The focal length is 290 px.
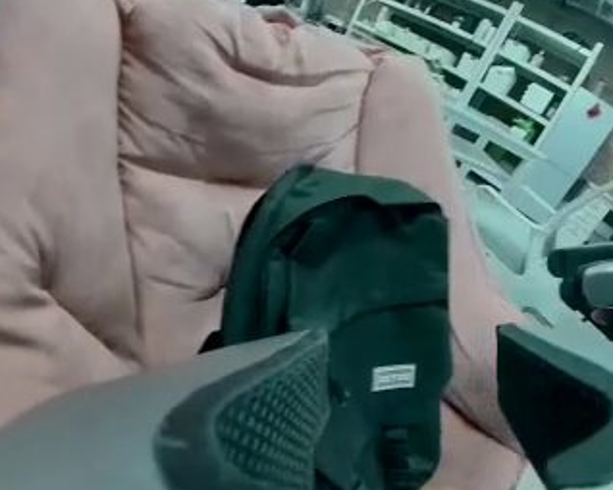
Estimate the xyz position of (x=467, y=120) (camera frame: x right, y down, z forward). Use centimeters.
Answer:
(72.8, -58.1, 112.4)

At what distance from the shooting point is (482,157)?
1.495 meters

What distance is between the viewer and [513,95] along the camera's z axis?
2324 millimetres

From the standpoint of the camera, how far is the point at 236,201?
41.7cm

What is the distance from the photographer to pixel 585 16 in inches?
62.53

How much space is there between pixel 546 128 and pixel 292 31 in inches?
123.65

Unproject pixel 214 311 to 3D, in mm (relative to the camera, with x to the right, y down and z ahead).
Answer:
(-123, 88, 408)

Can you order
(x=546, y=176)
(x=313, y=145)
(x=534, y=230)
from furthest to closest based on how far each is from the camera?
(x=546, y=176) > (x=534, y=230) > (x=313, y=145)

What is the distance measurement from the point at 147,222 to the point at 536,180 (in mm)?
3354

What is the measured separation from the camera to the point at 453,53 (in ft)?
8.569

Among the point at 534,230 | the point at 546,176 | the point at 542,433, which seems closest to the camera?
the point at 542,433

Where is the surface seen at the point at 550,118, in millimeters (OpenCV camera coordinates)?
(2436, -1268, 2067)

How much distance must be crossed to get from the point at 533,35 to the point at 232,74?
138.28 inches

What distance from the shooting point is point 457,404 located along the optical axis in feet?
1.368

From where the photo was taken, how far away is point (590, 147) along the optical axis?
1.860 meters

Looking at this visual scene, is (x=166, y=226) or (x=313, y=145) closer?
(x=166, y=226)

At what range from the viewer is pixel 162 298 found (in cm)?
34.8

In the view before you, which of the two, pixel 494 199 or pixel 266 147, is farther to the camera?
pixel 494 199

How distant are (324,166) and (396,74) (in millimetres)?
222

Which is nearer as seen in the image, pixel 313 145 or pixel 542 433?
pixel 542 433

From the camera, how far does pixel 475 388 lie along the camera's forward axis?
39.6 centimetres

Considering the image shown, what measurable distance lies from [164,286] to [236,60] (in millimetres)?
270

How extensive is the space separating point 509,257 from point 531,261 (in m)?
0.088
